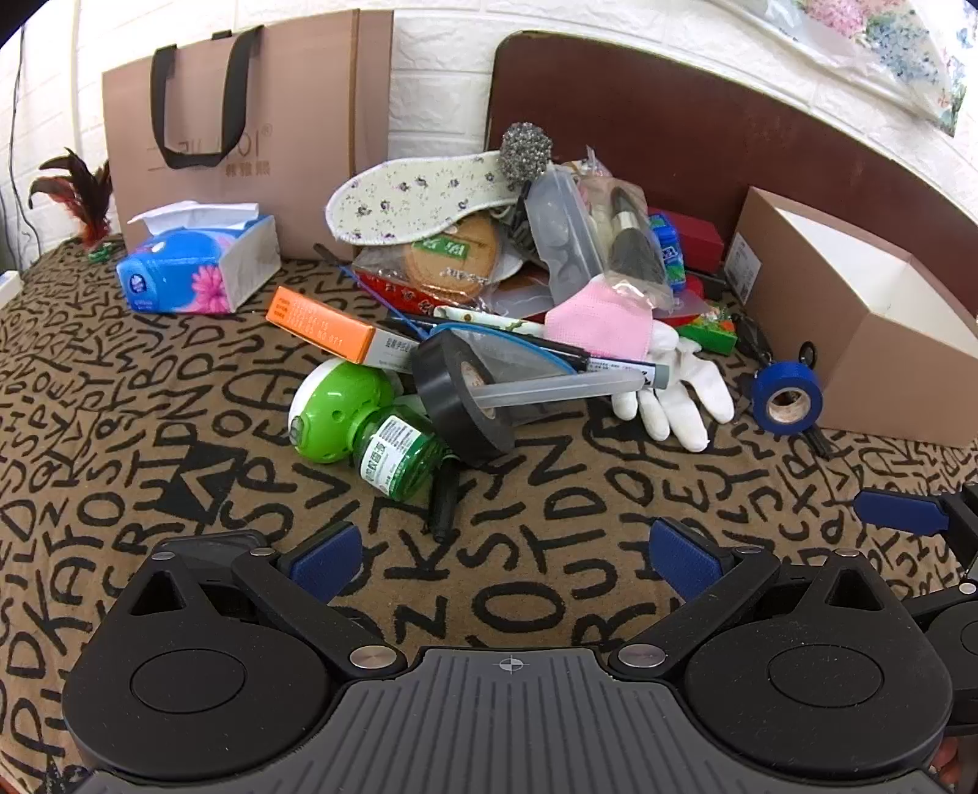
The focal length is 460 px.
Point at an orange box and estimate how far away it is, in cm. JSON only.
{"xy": [320, 324], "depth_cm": 20.7}
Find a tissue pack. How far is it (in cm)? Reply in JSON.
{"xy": [196, 263], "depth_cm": 29.6}
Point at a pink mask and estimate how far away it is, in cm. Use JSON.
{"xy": [598, 324], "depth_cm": 29.5}
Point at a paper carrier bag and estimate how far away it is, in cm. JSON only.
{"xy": [244, 129], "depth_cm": 30.8}
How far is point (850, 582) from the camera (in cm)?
7.4
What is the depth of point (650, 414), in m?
0.289
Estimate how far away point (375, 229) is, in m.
0.308
